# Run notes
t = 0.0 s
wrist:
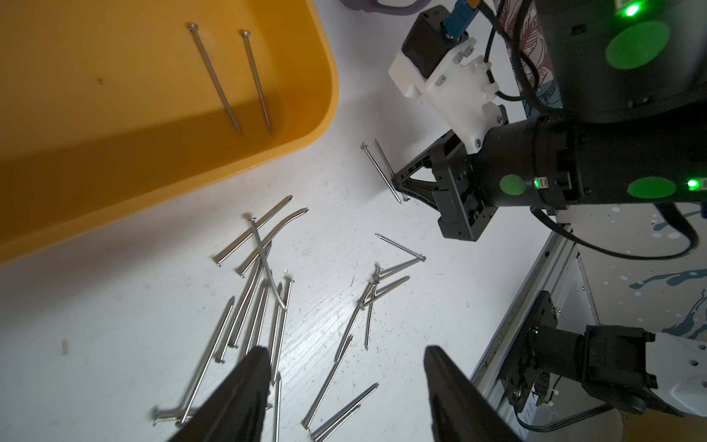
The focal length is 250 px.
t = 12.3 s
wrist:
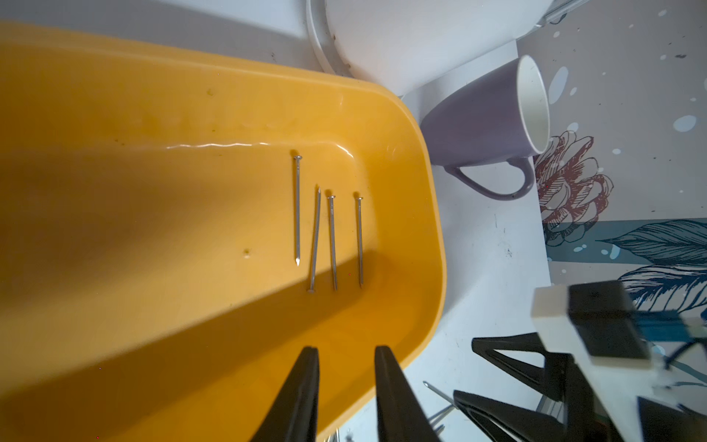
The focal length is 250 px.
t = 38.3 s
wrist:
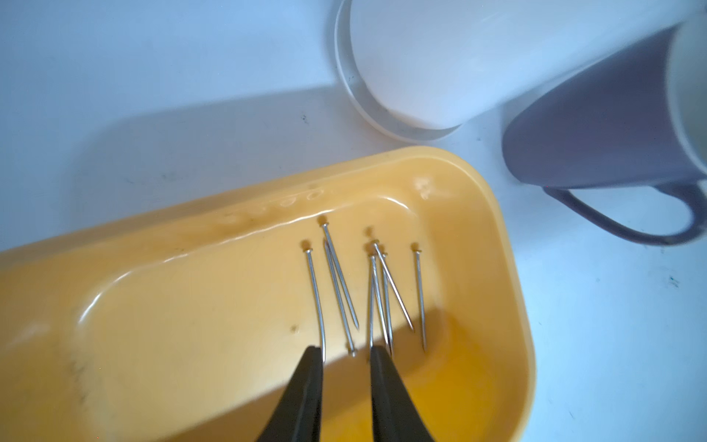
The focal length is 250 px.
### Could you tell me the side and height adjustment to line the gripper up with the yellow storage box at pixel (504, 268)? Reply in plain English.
Move 3.3in to the right and 0.2in up to align with the yellow storage box at pixel (504, 268).

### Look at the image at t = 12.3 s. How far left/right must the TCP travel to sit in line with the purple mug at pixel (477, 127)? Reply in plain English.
It's 4.6in to the right.

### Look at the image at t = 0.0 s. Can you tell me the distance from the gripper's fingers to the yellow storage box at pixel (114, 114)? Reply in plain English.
About 7.4in straight-line.

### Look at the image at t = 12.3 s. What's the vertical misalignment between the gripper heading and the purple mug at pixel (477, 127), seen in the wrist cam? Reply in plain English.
Estimate: 2.1in up.

